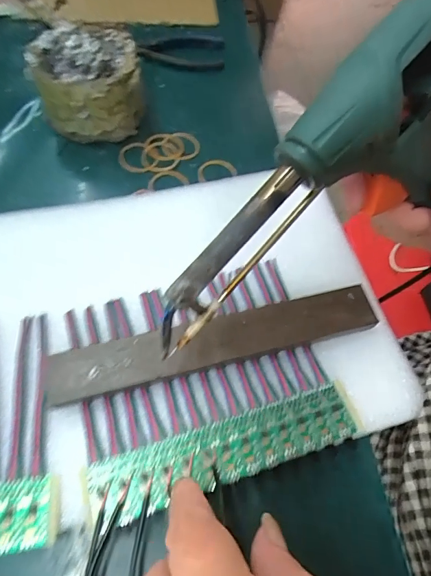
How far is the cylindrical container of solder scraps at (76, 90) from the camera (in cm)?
32.5
